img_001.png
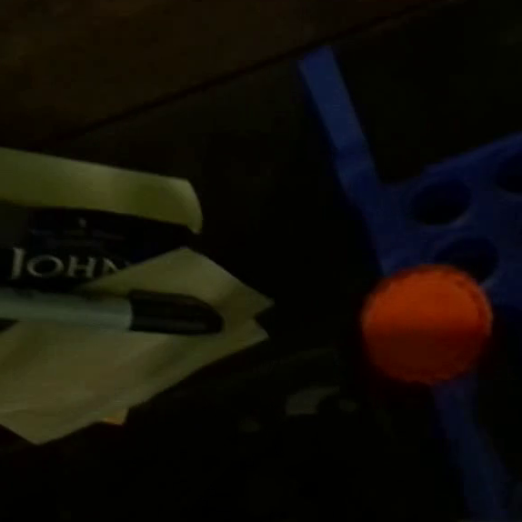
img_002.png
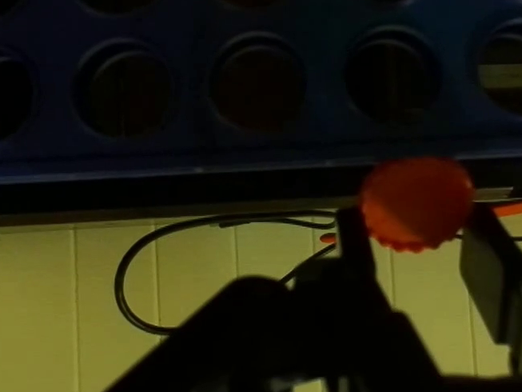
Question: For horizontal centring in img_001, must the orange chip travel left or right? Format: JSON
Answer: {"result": "left"}

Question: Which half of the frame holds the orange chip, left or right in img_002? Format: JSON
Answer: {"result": "right"}

